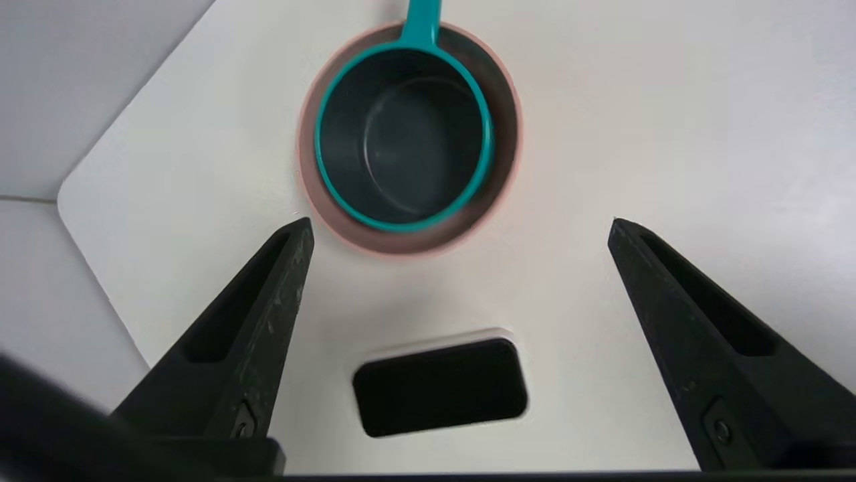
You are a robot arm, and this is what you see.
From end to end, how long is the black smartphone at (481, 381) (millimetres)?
124 mm
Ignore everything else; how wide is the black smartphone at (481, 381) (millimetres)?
55 mm
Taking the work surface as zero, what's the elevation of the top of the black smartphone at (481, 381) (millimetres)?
32 mm
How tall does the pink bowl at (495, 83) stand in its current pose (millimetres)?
63 mm
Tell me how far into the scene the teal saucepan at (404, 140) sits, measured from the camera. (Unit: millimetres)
334 mm
